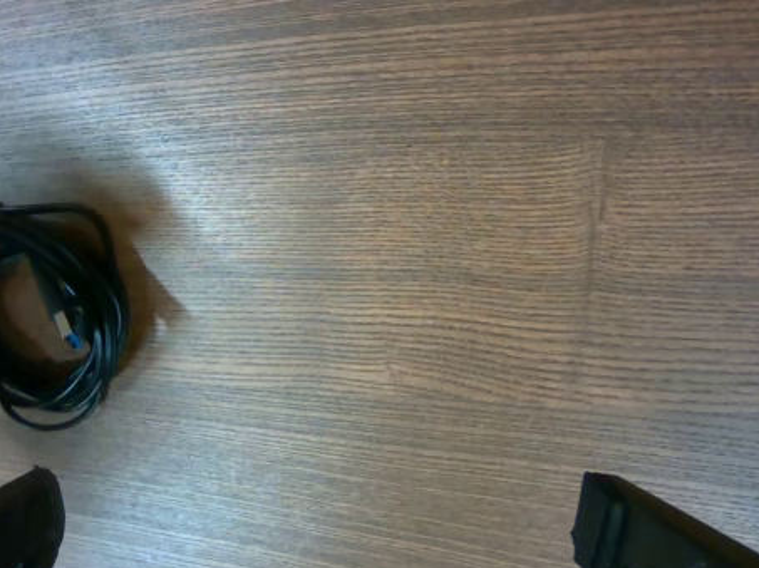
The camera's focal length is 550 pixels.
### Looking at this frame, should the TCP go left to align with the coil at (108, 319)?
yes

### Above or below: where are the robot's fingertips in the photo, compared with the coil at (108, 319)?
below

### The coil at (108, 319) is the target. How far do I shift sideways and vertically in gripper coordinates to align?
left by 10.2 centimeters, then down by 4.0 centimeters

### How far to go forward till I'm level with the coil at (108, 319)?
15.1 centimeters

